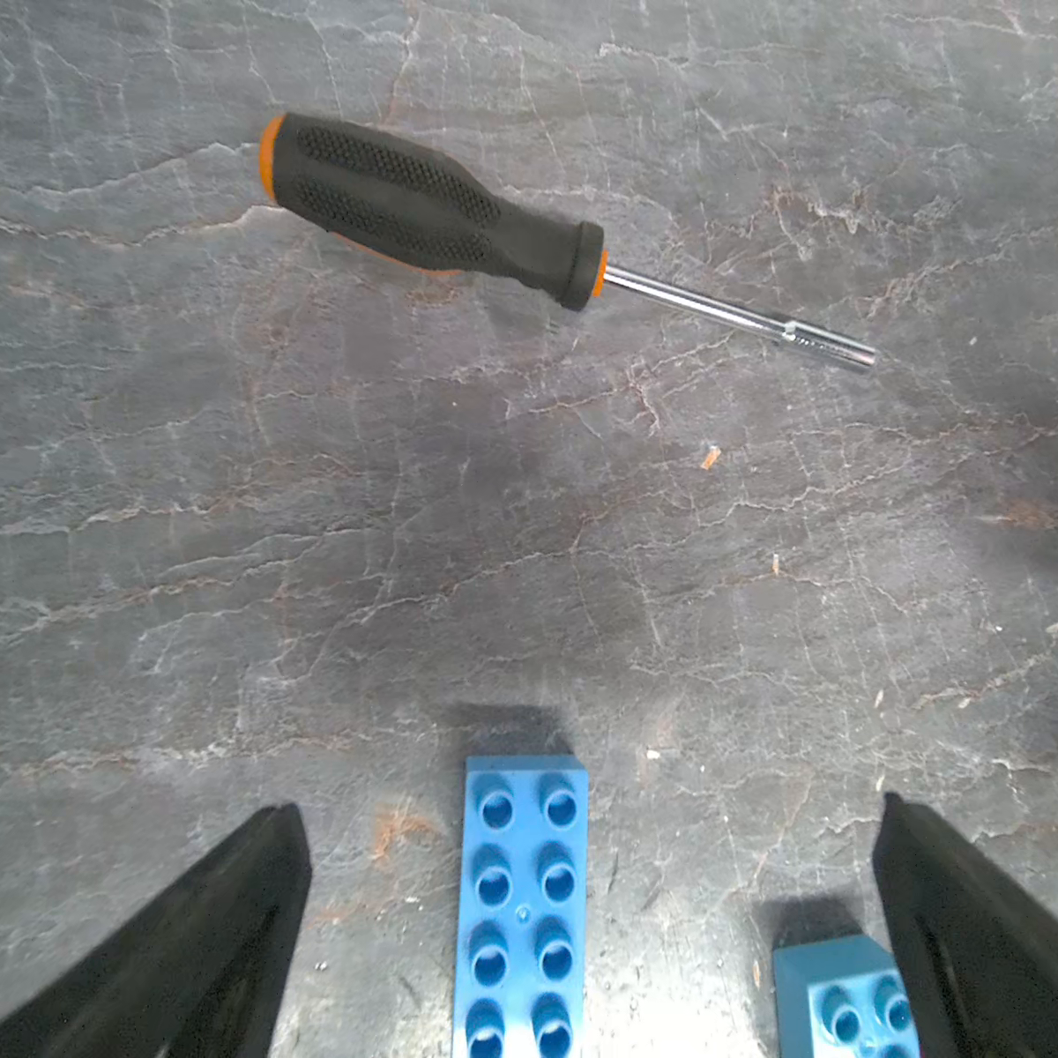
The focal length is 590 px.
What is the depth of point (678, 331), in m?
0.201
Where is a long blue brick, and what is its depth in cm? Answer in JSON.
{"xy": [522, 906], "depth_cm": 14.5}
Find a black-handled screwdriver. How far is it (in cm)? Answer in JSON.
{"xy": [432, 205], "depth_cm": 15.9}
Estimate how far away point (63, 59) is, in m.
0.175
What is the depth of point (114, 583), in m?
0.155
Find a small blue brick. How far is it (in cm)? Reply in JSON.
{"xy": [839, 1003], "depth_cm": 15.5}
